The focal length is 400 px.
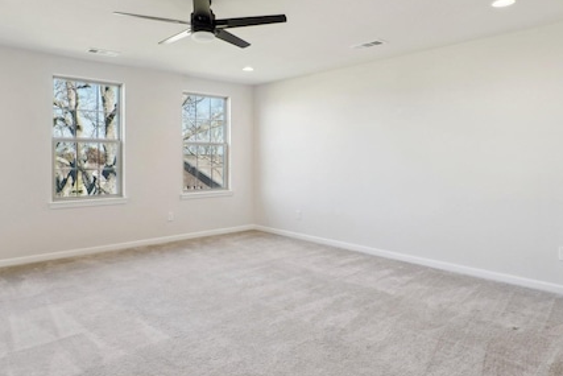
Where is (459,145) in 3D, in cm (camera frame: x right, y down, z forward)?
(191, -47, 439)

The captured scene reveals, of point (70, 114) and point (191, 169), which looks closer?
point (70, 114)

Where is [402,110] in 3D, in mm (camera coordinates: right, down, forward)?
(1455, -950, 4836)

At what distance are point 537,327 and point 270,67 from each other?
404 centimetres

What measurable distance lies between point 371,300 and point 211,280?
1559 mm

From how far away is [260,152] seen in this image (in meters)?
6.71

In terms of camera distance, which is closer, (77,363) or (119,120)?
(77,363)

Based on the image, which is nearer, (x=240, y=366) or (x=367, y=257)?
(x=240, y=366)

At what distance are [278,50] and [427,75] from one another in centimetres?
173

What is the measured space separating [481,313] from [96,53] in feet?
15.6

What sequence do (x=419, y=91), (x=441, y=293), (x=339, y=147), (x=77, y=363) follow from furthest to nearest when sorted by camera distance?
(x=339, y=147) > (x=419, y=91) > (x=441, y=293) > (x=77, y=363)

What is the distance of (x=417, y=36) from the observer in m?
4.04

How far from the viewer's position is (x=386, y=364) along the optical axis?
2.51 metres

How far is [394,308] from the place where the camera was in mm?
3408

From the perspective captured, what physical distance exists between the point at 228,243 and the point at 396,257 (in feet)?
7.41

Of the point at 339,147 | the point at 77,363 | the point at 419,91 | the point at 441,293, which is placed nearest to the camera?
the point at 77,363

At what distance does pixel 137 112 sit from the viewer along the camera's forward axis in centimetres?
535

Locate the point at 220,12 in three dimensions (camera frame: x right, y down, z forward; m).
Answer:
(-0.52, -1.49, 3.27)

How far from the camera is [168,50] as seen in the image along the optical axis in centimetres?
447

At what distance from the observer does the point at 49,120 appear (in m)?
4.65

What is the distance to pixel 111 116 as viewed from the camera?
5236 millimetres

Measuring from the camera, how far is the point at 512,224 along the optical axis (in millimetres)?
4066

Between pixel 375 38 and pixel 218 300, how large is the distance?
3.02 meters
